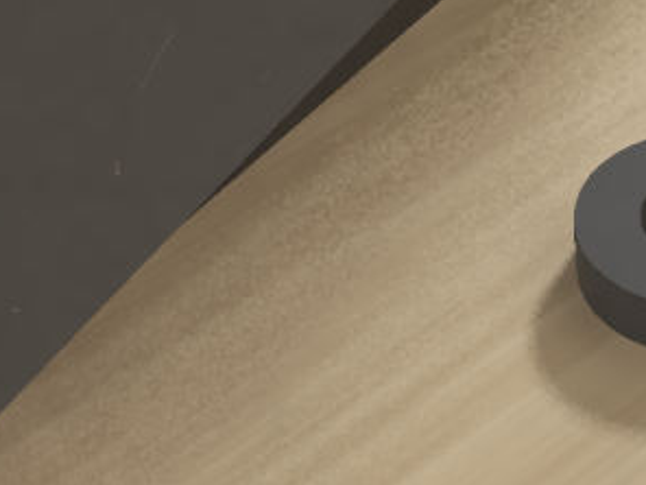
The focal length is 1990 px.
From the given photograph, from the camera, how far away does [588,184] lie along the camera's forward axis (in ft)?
1.806

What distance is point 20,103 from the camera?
0.334 m

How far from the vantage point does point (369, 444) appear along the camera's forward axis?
519 mm

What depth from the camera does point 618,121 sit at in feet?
1.954

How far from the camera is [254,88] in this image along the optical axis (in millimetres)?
393

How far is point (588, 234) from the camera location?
1.760 feet

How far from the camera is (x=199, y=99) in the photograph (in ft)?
1.242
